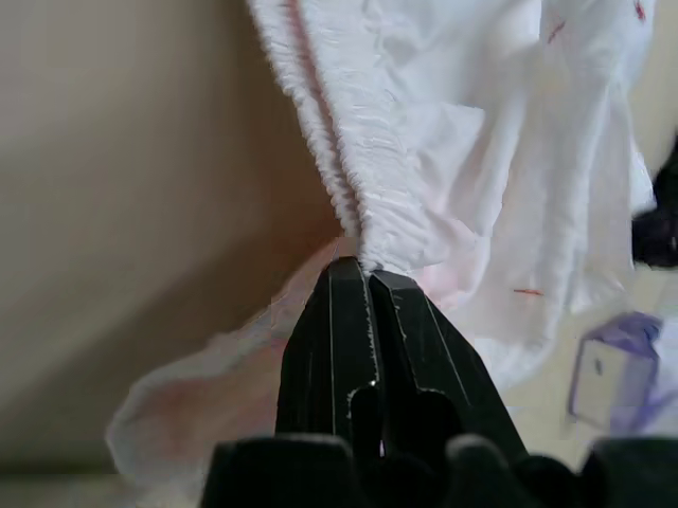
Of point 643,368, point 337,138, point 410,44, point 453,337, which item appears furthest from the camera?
point 643,368

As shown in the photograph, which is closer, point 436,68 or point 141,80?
point 141,80

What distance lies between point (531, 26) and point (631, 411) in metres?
0.363

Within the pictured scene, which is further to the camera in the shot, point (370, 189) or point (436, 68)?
point (436, 68)

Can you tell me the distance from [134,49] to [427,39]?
98 mm

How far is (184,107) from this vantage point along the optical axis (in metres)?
0.110

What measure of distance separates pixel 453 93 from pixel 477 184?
0.036 meters

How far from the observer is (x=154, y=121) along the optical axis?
106 millimetres

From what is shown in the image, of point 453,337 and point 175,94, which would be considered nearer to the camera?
point 453,337

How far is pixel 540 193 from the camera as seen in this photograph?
18.9 centimetres

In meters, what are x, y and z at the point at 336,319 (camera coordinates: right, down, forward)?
(0.000, 0.011, 0.069)

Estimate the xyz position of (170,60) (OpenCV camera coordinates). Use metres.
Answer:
(-0.041, -0.048, 0.104)

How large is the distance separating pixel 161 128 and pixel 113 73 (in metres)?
0.016

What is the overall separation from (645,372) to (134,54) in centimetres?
44.2

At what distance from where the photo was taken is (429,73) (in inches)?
5.97

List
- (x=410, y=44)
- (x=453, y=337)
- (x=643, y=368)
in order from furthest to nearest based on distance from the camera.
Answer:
(x=643, y=368) > (x=410, y=44) > (x=453, y=337)

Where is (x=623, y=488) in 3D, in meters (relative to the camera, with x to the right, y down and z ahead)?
(0.030, 0.025, 0.044)

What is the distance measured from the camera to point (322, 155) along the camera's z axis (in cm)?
9.3

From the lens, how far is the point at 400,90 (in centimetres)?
14.3

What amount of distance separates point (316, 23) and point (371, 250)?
52 mm

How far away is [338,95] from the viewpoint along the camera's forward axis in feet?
0.310

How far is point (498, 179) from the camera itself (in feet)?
0.557

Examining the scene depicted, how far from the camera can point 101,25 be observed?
9.3cm
